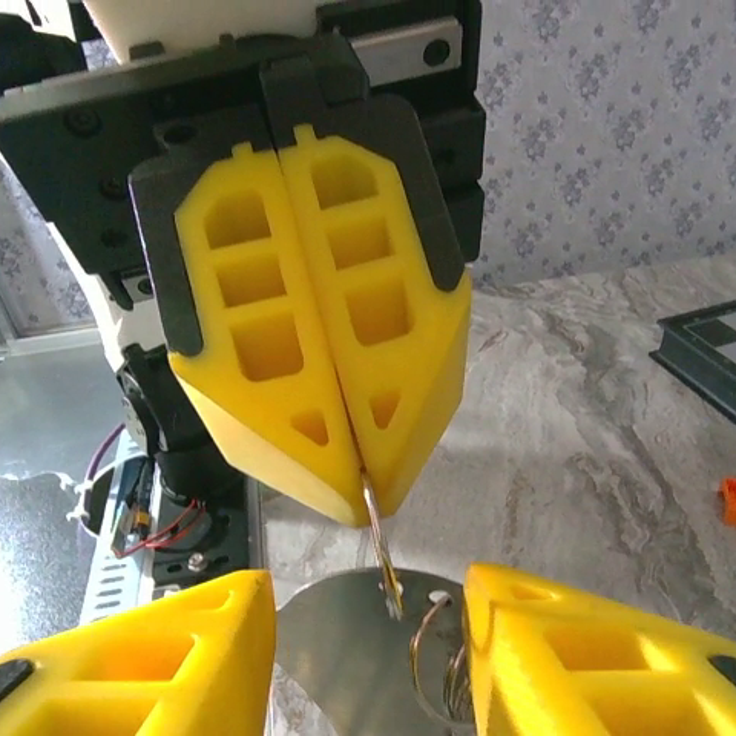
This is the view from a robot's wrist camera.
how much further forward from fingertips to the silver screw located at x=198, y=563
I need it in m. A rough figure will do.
I'd say 0.26 m.

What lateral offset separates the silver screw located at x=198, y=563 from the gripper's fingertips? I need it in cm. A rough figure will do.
Probably 12 cm left.

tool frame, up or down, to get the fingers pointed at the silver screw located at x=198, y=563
Move down.

